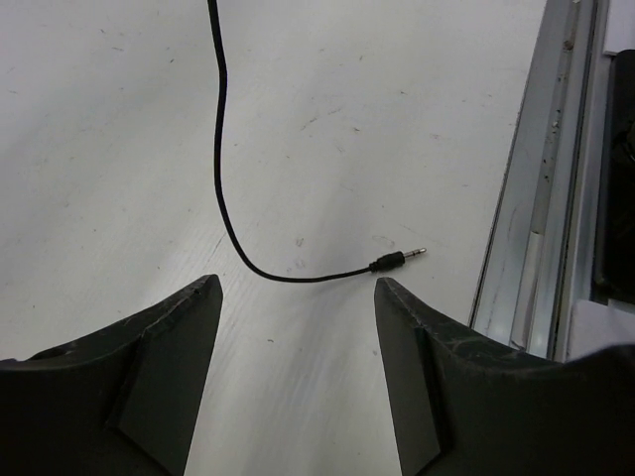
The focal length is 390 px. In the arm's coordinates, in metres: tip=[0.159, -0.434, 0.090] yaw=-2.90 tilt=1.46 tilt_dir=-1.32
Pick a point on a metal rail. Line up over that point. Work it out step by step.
Metal rail: at (541, 198)
Where the gripper would land: (314, 345)
Error right in the image ≈ 0.150 m
Error up in the image ≈ 0.096 m
Image right, in the arm's axes = (cos(yaw), sin(yaw)) = (cos(-2.90), sin(-2.90)) = (-0.971, -0.239)
Image up, in the arm's axes = (-sin(yaw), cos(yaw)) = (0.239, -0.971)
Move = error right * image right + error up * image up = 0.150 * (-0.971, -0.239) + 0.096 * (0.239, -0.971) = (-0.123, -0.129) m
New position = tip + move = (0.159, -0.434) + (-0.123, -0.129) = (0.036, -0.563) m
Distance to move = sqrt((-0.123)^2 + (-0.129)^2) = 0.178 m
Lined up already (within 0.02 m)? 0.178 >= 0.02, so no
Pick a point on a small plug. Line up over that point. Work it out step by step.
Small plug: at (399, 260)
Where the gripper would land: (314, 345)
Error right in the image ≈ 0.051 m
Error up in the image ≈ 0.046 m
Image right, in the arm's axes = (cos(yaw), sin(yaw)) = (cos(-2.90), sin(-2.90)) = (-0.971, -0.239)
Image up, in the arm's axes = (-sin(yaw), cos(yaw)) = (0.239, -0.971)
Move = error right * image right + error up * image up = 0.051 * (-0.971, -0.239) + 0.046 * (0.239, -0.971) = (-0.039, -0.057) m
New position = tip + move = (0.159, -0.434) + (-0.039, -0.057) = (0.120, -0.491) m
Distance to move = sqrt((-0.039)^2 + (-0.057)^2) = 0.069 m
Lined up already (within 0.02 m)? 0.069 >= 0.02, so no
